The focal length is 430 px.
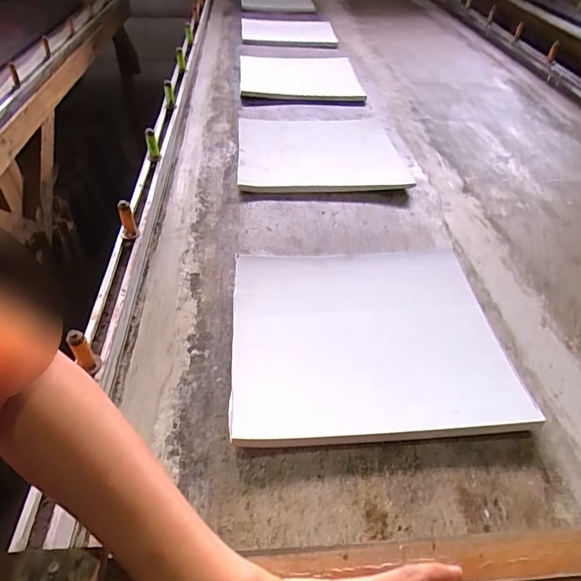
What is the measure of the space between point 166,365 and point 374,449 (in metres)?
0.210

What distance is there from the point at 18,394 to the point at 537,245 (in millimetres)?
620

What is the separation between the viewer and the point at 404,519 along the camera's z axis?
332 millimetres

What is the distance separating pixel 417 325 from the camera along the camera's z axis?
441mm

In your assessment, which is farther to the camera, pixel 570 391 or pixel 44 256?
pixel 44 256

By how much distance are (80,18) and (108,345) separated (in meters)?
1.378

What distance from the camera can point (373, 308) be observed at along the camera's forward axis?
1.524ft

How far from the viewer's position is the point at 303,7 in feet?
5.188

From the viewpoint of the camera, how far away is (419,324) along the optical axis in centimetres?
44.2

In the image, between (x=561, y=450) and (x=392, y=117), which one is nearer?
(x=561, y=450)

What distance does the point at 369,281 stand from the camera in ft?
1.598

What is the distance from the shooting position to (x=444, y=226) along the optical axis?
2.016 feet

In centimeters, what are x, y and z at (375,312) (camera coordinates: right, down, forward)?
(9.0, 2.3, 46.0)

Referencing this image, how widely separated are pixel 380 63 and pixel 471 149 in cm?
54.5

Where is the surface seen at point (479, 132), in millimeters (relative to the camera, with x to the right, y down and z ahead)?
(372, -312, 852)

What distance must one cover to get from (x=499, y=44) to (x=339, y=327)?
53.83 inches

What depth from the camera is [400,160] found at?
738 millimetres

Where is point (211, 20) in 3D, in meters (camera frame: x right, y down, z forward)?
(-0.244, -0.831, 1.330)

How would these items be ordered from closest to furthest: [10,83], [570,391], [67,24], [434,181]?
[570,391] < [434,181] < [10,83] < [67,24]

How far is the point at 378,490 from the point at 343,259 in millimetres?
264

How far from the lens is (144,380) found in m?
0.413

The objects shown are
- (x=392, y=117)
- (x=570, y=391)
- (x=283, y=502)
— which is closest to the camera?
(x=283, y=502)

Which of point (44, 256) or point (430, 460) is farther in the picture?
point (44, 256)
